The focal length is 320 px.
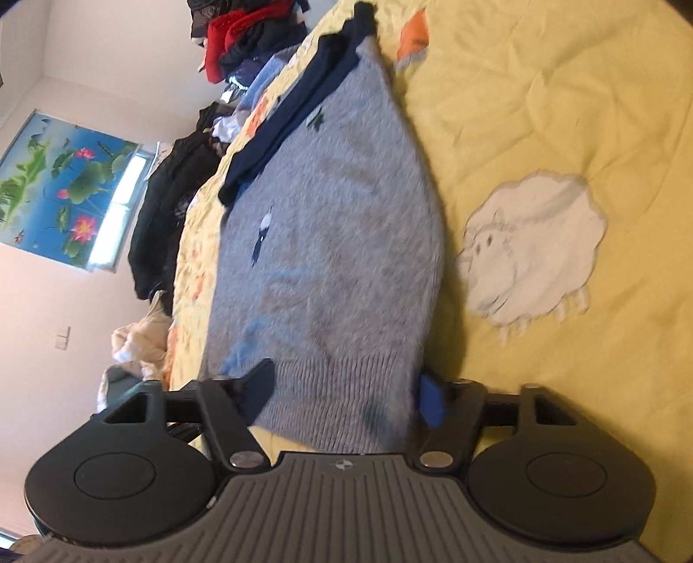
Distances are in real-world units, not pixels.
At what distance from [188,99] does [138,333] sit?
2.500 meters

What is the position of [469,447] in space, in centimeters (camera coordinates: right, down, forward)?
(2.8, 3.5, 6.1)

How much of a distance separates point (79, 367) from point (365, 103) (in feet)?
7.841

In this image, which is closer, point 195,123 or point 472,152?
point 472,152

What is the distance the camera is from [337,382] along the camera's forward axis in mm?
184

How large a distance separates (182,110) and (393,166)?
10.529 ft

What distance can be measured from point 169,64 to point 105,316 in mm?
2117

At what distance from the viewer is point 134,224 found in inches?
82.98

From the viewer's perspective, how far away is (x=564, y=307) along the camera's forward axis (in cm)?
9.9

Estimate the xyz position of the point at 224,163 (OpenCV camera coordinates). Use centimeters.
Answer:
(-33.9, -36.1, 83.1)

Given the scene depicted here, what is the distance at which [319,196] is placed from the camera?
277 millimetres

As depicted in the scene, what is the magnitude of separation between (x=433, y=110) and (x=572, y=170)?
4.41 inches

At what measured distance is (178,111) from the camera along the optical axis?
2.479m

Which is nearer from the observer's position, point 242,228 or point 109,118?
point 242,228

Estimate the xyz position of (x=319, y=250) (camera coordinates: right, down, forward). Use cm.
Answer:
(-1.8, -3.1, 25.0)

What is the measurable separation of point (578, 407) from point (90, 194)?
9.361 ft

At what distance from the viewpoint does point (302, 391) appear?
0.684 ft

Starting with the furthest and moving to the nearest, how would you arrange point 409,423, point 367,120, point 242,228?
point 242,228 → point 367,120 → point 409,423

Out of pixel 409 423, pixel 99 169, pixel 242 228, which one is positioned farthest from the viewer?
pixel 99 169

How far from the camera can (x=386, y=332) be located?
0.167 m

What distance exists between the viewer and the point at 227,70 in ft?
4.870

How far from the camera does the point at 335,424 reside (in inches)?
6.87

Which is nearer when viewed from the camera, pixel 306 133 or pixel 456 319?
pixel 456 319
